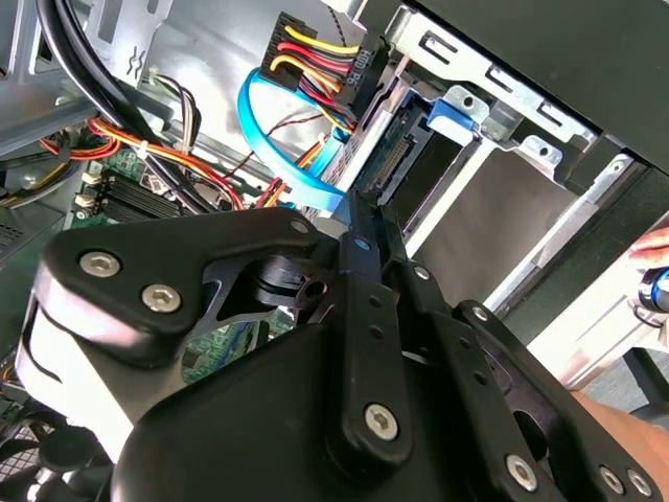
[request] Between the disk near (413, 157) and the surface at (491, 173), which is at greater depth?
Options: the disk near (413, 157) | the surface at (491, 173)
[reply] the surface at (491, 173)
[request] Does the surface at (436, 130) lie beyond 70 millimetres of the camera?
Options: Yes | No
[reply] Yes
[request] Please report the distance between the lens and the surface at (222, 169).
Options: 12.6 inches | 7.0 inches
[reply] 12.6 inches
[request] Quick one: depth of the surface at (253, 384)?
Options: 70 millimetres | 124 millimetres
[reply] 70 millimetres
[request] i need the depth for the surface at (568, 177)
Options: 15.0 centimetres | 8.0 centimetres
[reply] 15.0 centimetres
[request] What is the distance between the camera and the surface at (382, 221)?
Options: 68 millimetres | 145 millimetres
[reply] 145 millimetres
